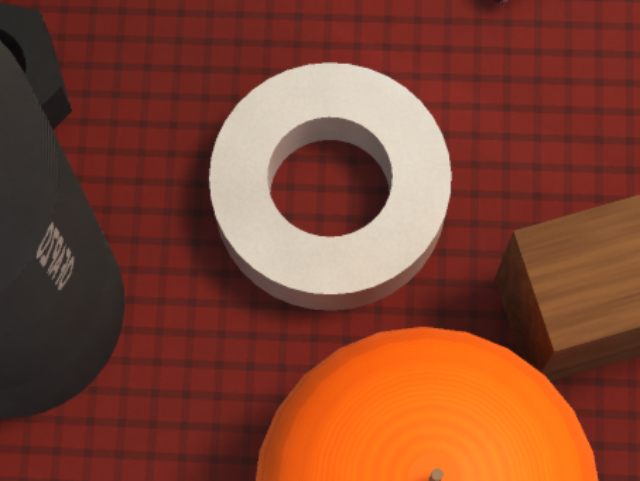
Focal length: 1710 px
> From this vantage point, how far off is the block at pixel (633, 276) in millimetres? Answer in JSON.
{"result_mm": 400}
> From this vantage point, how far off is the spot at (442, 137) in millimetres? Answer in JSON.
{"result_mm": 439}
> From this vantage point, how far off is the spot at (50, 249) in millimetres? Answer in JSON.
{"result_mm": 342}
